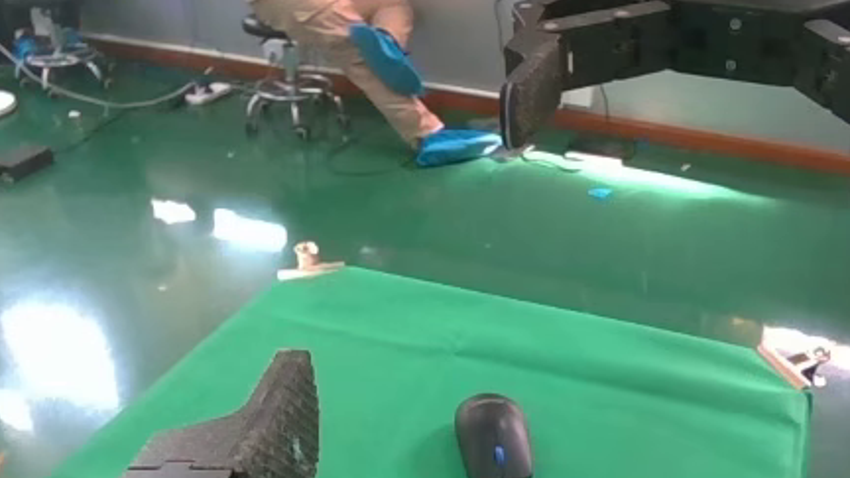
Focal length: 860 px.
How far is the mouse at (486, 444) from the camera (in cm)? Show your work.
Actual span ≈ 6.0 cm
Opposite edges: (461, 449), (529, 436)
Span in the image = sqrt((529 - 461)^2 + (449 - 436)^2) = 69 px
Depth = focal length * actual span / span in the image = 860 * 6.0 / 69 = 74.8 cm
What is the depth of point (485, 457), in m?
0.73
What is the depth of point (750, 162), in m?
3.75
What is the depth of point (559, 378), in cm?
86.7
